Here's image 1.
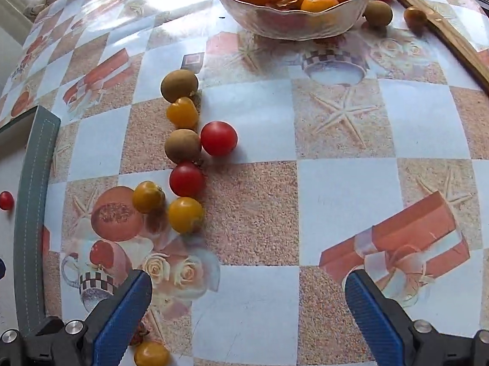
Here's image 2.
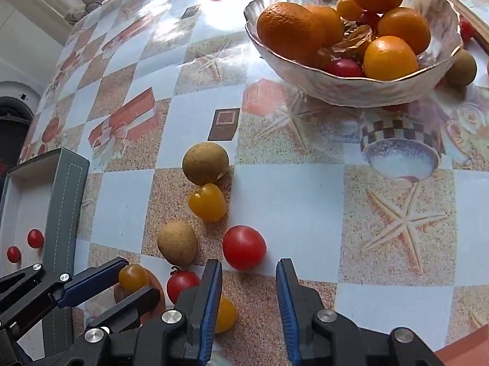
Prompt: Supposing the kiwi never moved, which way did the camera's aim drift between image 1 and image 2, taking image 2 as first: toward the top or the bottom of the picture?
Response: the bottom

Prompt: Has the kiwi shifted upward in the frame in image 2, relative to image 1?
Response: no

